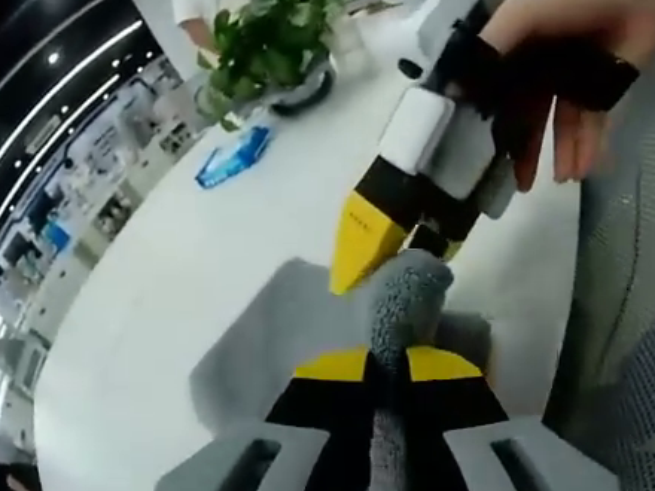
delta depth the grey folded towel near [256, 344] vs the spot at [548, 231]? Approx. 8.3 centimeters
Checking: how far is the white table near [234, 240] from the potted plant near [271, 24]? Approx. 40.7 centimeters
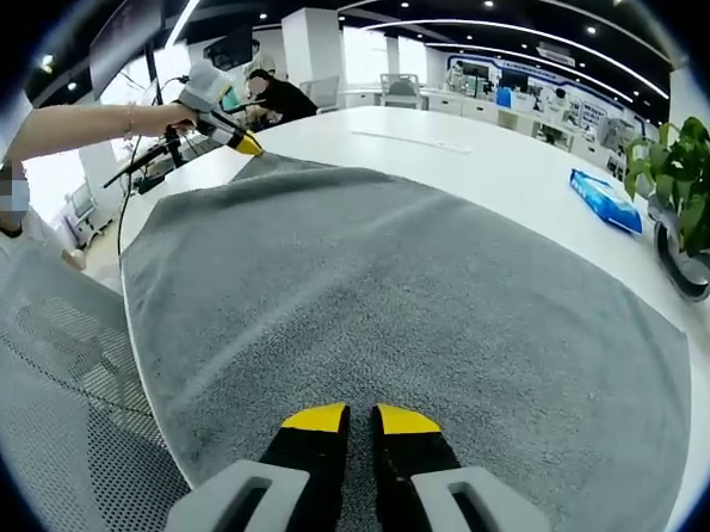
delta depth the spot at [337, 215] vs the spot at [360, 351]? Approx. 11.6 centimeters
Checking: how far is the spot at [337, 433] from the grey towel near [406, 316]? Approx. 9.4 centimeters
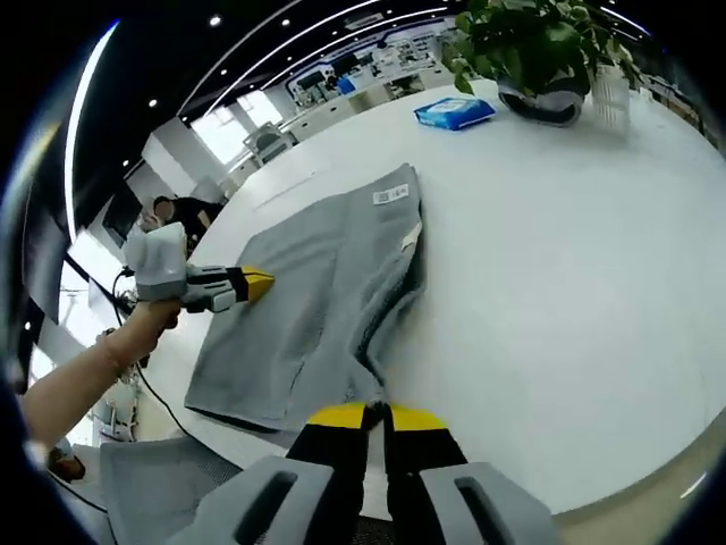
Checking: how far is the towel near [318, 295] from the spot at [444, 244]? Approx. 13.1 centimeters
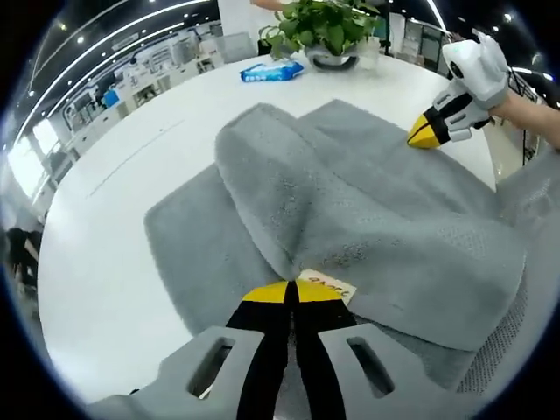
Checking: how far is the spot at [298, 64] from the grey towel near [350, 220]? Approx. 52.0 centimeters
